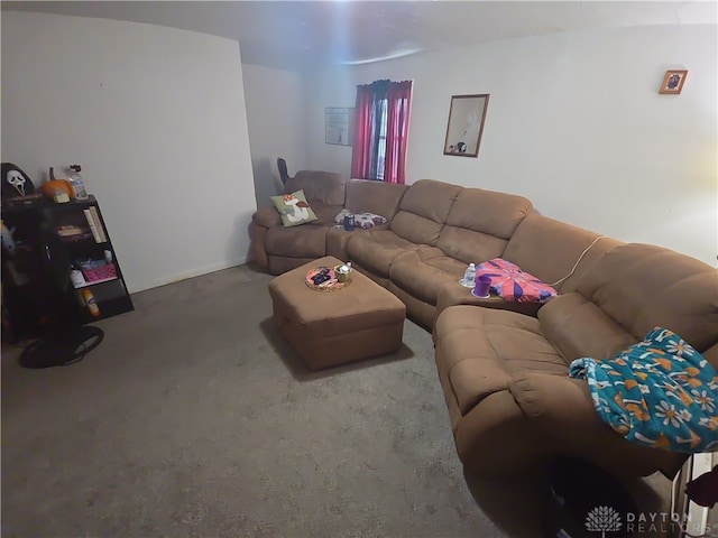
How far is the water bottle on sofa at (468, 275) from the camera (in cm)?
227.7
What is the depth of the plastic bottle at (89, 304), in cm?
249.6
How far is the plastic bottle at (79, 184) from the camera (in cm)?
243.0
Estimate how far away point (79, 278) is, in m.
2.420
